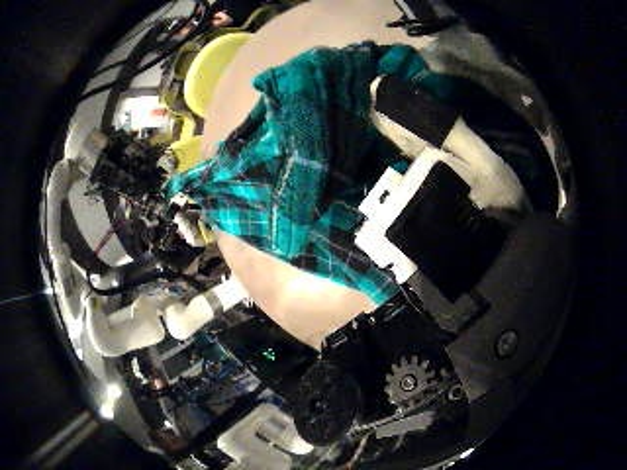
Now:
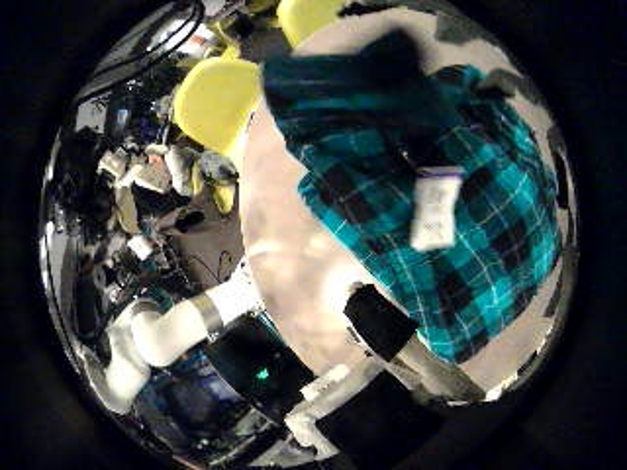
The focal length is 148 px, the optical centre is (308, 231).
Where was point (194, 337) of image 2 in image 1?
[205, 317]
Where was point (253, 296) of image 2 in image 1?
[242, 285]
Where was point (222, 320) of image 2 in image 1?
[222, 305]
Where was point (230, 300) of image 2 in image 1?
[225, 289]
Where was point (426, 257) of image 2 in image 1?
moved
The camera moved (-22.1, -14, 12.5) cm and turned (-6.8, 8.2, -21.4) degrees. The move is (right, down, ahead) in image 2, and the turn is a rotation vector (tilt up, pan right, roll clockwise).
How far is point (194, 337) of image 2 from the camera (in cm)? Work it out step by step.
Match in image 1: (205, 317)
Lens distortion: too large to triangulate
Estimated depth ≈ 20.8 cm
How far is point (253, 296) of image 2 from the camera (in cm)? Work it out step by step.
Match in image 1: (242, 285)
Lens distortion: too large to triangulate
Estimated depth ≈ 35.0 cm
